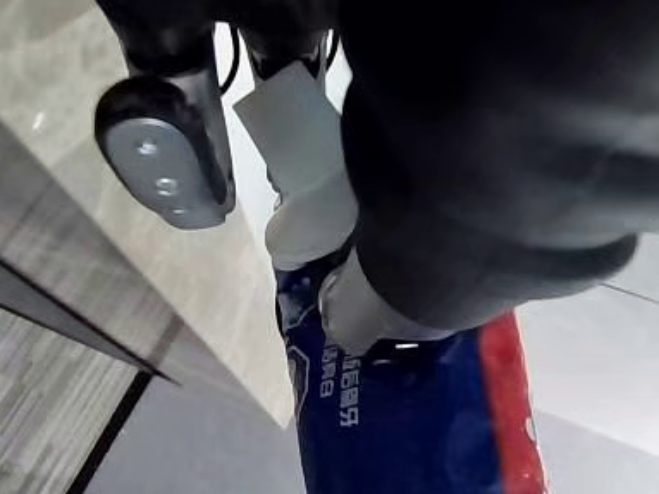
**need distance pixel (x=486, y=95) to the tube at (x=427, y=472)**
About 5.7 cm.

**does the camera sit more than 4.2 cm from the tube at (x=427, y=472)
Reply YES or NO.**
YES.

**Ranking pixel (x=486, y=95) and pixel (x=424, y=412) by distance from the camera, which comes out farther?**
Pixel (x=424, y=412).

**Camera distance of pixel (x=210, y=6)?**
About 7.8 cm.

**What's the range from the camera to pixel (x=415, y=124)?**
About 5.9 cm.

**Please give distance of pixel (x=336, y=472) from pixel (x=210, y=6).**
About 7.6 cm.

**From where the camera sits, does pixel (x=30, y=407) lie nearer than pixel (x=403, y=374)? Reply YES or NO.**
NO.

